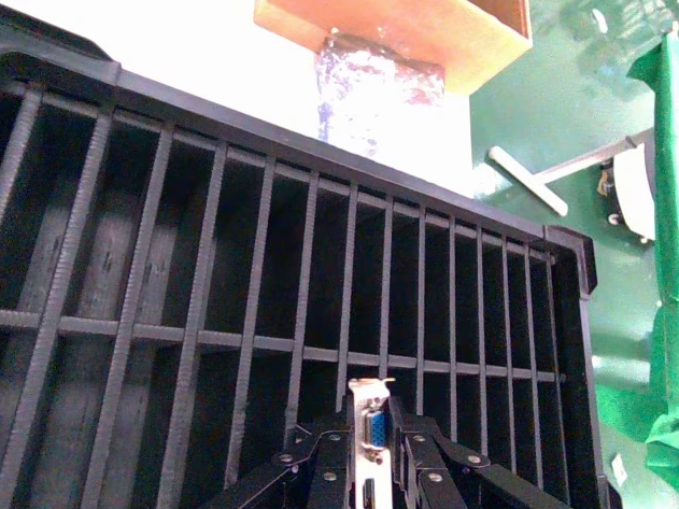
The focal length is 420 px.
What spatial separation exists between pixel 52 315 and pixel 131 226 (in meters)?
0.138

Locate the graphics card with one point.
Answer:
[375,435]

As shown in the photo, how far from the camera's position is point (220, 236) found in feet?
1.311

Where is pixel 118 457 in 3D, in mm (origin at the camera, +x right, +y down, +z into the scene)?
(-176, 162, 333)

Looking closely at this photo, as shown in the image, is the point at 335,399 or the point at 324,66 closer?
the point at 335,399

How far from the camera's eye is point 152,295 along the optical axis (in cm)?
36.7

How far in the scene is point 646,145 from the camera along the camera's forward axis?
202.4 cm

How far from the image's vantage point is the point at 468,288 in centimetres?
43.8

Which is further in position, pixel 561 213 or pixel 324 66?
pixel 561 213

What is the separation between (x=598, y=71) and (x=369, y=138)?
2.837m

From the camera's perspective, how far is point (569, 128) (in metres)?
2.260

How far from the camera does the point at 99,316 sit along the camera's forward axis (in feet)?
1.117

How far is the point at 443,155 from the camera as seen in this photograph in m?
0.634

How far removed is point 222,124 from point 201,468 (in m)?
0.254

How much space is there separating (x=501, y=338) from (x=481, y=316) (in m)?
0.038

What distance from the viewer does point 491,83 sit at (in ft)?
6.529

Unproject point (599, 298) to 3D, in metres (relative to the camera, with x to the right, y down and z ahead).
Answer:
(1.249, 0.211, 1.995)
